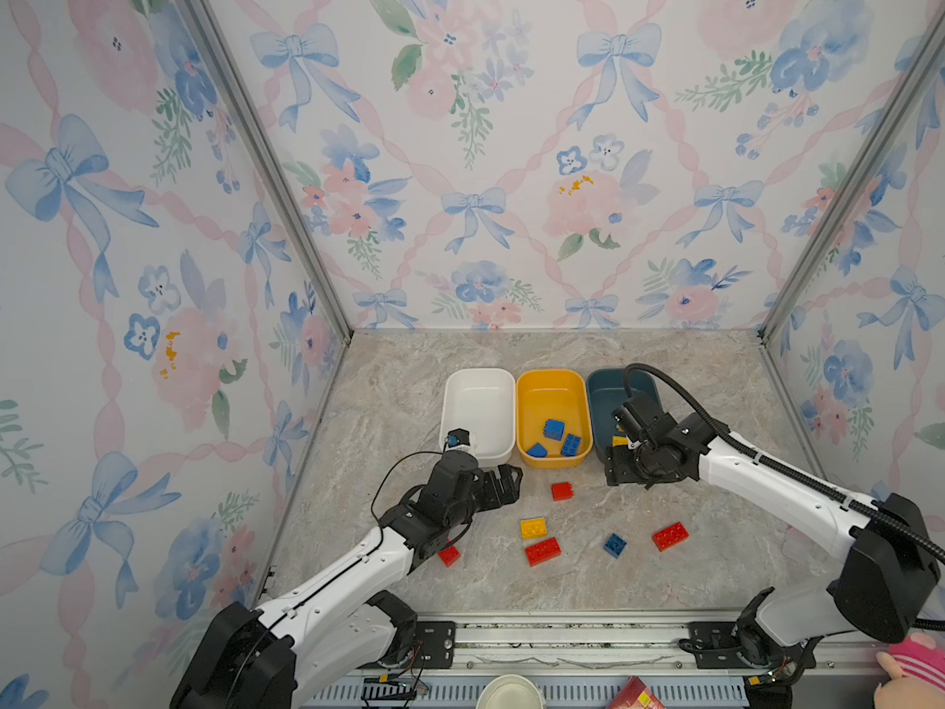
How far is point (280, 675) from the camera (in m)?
0.398
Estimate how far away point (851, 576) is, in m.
0.441
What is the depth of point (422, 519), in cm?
61.9
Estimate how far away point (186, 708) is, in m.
0.418
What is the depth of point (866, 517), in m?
0.444
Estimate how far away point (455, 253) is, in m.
1.084
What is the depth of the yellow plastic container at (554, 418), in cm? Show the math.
Actual size ≈ 24.1 cm
Opposite edges: (554, 369), (554, 468)
Size in pixels = 468 - 369 = 99 px
Focal length ≈ 440 px
Depth = focal length * actual size / size in pixels = 440 * 24.1 / 99 = 107.1 cm
